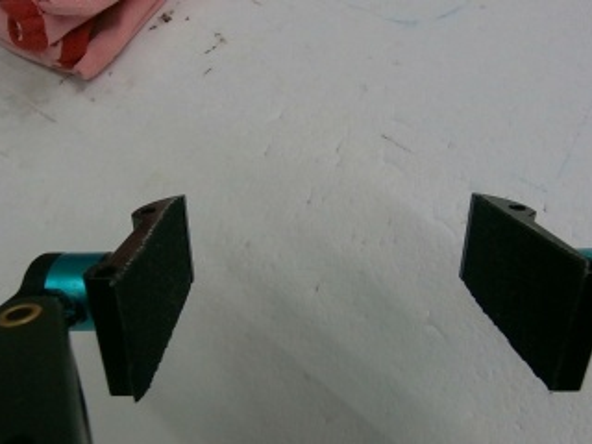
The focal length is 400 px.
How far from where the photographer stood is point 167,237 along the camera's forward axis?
88mm

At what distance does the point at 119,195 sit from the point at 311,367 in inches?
3.76

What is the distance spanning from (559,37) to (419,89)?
79 mm

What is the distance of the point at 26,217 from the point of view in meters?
0.148

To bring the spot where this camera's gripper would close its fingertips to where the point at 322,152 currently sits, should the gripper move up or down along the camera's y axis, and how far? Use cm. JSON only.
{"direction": "up", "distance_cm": 3.6}

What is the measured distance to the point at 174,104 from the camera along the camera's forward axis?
17.3 cm

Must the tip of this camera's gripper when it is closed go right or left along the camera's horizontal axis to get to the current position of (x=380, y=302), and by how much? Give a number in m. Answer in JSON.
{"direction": "right", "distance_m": 0.022}

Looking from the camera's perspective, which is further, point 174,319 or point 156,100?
point 156,100

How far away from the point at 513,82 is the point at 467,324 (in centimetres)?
11.5

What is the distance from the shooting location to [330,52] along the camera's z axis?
0.613 feet

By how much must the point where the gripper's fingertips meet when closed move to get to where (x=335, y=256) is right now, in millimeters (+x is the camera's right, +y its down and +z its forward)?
(7, 4, 30)

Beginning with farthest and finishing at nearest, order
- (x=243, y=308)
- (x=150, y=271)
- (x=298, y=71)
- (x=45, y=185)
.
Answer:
(x=298, y=71)
(x=45, y=185)
(x=243, y=308)
(x=150, y=271)

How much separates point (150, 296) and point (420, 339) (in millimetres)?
89

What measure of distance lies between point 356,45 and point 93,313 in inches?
6.65

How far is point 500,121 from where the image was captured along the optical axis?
6.68 inches

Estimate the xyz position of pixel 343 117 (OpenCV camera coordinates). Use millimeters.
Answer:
(20, -44, 170)

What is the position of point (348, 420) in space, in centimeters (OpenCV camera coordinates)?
(1.6, 5.9, 11.8)

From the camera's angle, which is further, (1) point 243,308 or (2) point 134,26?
(2) point 134,26

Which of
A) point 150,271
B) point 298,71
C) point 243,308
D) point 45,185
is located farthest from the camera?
point 298,71

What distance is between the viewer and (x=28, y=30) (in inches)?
5.64

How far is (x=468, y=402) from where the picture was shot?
121 millimetres

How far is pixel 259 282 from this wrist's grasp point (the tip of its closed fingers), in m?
0.034

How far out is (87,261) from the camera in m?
0.079

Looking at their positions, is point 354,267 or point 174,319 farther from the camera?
point 354,267

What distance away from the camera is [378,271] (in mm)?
140

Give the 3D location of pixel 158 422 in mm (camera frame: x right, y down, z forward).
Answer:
(-41, 60, 118)

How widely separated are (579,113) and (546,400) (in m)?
0.121
